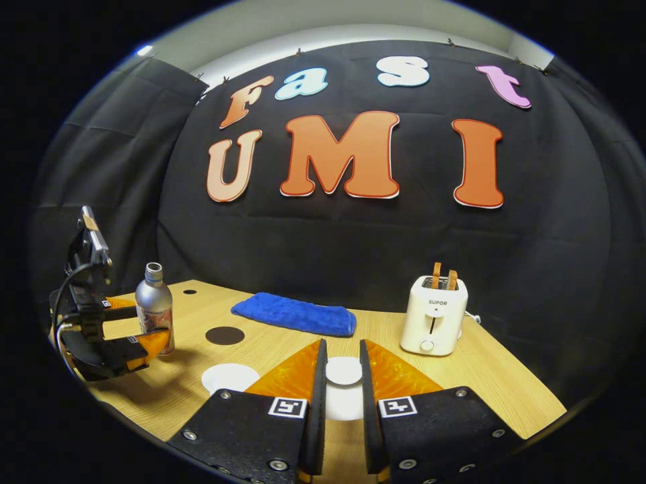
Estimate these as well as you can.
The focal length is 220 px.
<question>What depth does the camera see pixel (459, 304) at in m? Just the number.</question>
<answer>0.318</answer>
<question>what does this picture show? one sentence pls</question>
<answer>A wide-angle gripper camera view of a wooden tabletop with a few household items on it, in front of a black backdrop with large letters.</answer>
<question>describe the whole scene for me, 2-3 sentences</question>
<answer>A fisheye view over a light wood table with a white toaster holding two brown slices on the right, a folded blue cloth in the middle and a silver bottle on the left next to another gripper. Black and orange gripper jaws with small square markers reach in from the bottom edge. Behind the table is a black curtain with big colorful letters spelling "Fast UMI".</answer>
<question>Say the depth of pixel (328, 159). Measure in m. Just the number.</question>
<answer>0.610</answer>
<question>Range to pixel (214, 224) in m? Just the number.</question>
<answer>0.803</answer>
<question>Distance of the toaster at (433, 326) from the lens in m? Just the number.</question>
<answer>0.337</answer>
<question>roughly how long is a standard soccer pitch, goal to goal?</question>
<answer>About 105 m</answer>
